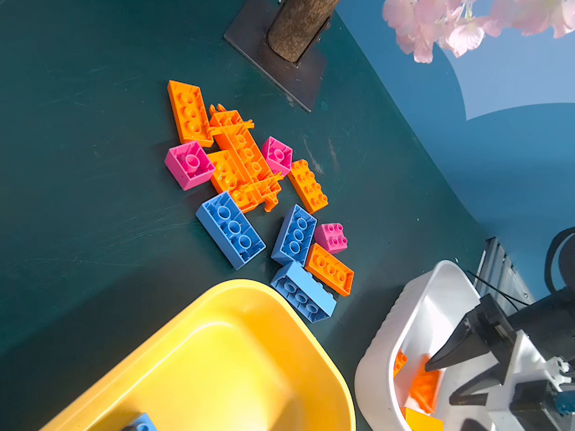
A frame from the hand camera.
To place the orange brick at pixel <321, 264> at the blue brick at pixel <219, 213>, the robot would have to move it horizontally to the left in the image.
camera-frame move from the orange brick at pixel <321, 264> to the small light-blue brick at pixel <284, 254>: 4.1 centimeters left, 1.1 centimeters up and 4.3 centimeters back
